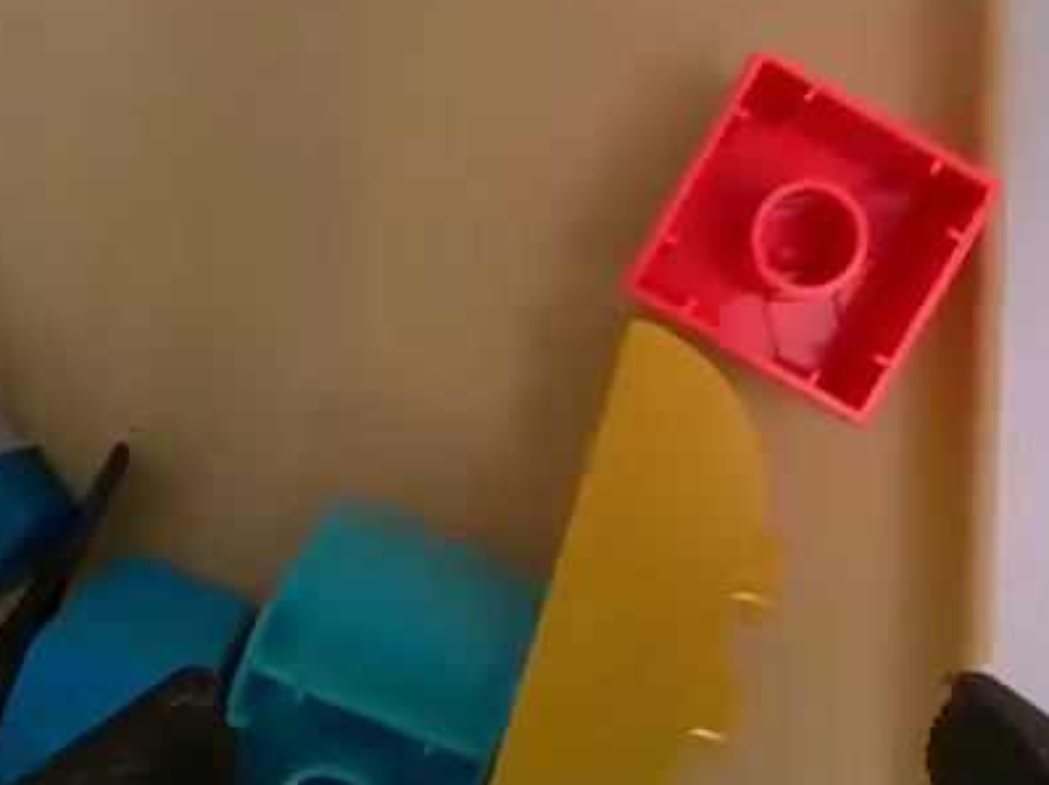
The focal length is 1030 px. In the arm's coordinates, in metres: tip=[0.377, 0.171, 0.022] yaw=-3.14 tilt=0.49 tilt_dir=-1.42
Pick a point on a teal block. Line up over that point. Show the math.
Teal block: at (383, 702)
Going straight down, the gripper lands at: (590, 681)
Gap right in the picture ≈ -0.025 m
Gap up in the picture ≈ -0.005 m
Picture right, in the arm's axes = (cos(yaw), sin(yaw)) = (cos(-3.14), sin(-3.14)) = (-1.000, -0.002)
Picture up, in the arm's axes = (-sin(yaw), cos(yaw)) = (0.002, -1.000)
Move = gap right * picture right + gap up * picture up = -0.025 * (-1.000, -0.002) + (-0.005) * (0.002, -1.000) = (0.025, 0.005) m
New position = tip + move = (0.377, 0.171) + (0.025, 0.005) = (0.402, 0.176) m
Distance to move = sqrt(0.025^2 + 0.005^2) = 0.025 m
Lined up to begin with (within 0.02 m)? 0.025 >= 0.02, so no
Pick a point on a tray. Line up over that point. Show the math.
Tray: at (365, 59)
Going straight down, the gripper lands at: (590, 681)
Gap right in the picture ≈ -0.032 m
Gap up in the picture ≈ 0.077 m
Picture right, in the arm's axes = (cos(yaw), sin(yaw)) = (cos(-3.14), sin(-3.14)) = (-1.000, -0.002)
Picture up, in the arm's axes = (-sin(yaw), cos(yaw)) = (0.002, -1.000)
Move = gap right * picture right + gap up * picture up = -0.032 * (-1.000, -0.002) + 0.077 * (0.002, -1.000) = (0.032, -0.077) m
New position = tip + move = (0.377, 0.171) + (0.032, -0.077) = (0.409, 0.094) m
Distance to move = sqrt(0.032^2 + (-0.077)^2) = 0.083 m
Lined up to begin with (within 0.02 m)? 0.083 >= 0.02, so no
